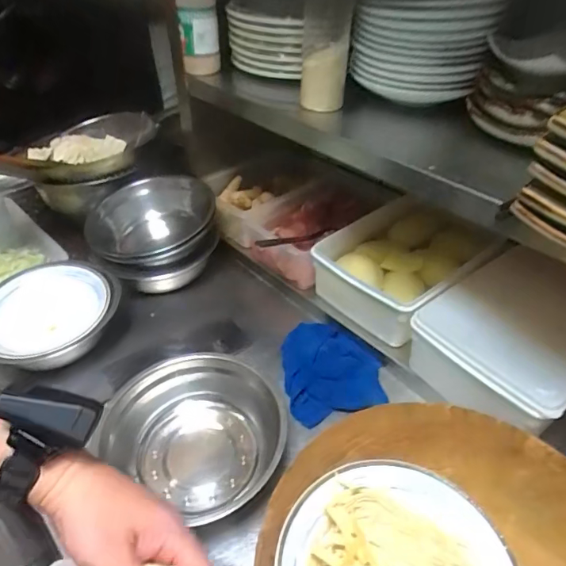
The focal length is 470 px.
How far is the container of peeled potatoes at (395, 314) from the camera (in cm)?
77.1
